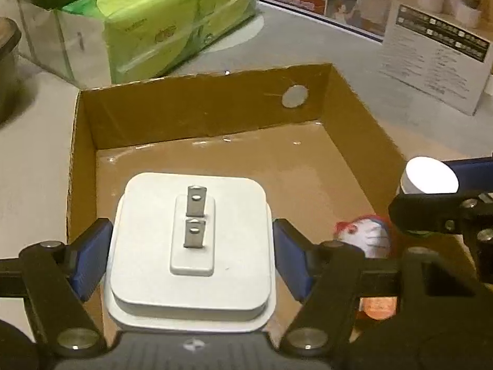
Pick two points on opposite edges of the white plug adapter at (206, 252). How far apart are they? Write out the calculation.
Actual size: about 5.4 cm
Edges: (110, 250), (273, 255)
Size in pixels = sqrt((273 - 110)^2 + (255 - 250)^2) = 163 px
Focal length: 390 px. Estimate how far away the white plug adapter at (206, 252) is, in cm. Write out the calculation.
Distance from the camera = focal length * actual size / size in pixels = 390 * 5.4 / 163 = 12.9 cm
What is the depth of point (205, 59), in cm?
44.4
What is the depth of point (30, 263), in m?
0.086
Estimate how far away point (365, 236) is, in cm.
20.9
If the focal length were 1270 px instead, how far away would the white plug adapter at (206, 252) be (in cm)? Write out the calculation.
Distance from the camera = focal length * actual size / size in pixels = 1270 * 5.4 / 163 = 42.1 cm
